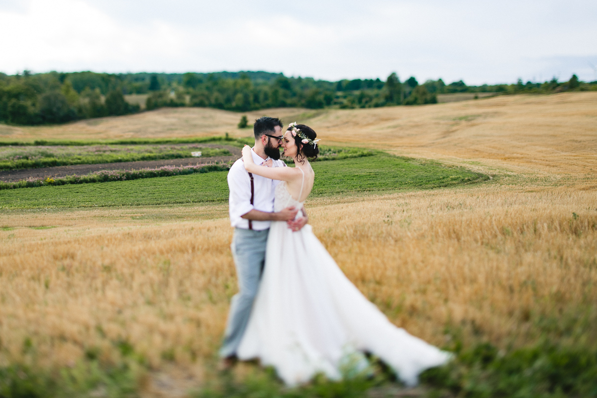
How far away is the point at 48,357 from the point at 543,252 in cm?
722

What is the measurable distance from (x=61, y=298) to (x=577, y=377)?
6284 mm

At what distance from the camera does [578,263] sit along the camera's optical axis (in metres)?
5.69

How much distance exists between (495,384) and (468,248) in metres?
3.81

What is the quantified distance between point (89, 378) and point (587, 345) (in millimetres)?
4818

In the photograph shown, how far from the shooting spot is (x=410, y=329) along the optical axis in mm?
4188

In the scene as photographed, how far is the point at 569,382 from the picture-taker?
10.9ft

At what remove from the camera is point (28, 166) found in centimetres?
3506

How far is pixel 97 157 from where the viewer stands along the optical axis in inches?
1569

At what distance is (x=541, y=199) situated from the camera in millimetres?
13586

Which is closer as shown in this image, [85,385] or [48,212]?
[85,385]

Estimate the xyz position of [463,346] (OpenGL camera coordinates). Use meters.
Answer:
(1.71, -1.53, -3.80)

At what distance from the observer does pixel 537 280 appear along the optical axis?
5.13 m

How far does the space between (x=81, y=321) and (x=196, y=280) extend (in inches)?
65.7

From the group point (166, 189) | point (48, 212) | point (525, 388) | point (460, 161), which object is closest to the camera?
point (525, 388)

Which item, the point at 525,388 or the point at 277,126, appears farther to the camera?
the point at 277,126

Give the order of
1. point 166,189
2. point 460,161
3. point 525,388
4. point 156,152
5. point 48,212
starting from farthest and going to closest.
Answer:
point 156,152
point 460,161
point 166,189
point 48,212
point 525,388

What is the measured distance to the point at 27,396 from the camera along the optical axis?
3348 millimetres

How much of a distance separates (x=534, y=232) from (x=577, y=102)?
70.8 m

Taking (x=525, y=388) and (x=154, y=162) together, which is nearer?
(x=525, y=388)

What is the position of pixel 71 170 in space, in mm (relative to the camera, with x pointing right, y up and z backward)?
(-20673, 2564, -33500)

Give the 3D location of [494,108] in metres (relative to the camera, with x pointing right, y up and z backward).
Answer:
(37.62, 17.45, -70.56)

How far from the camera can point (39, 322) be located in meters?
4.52
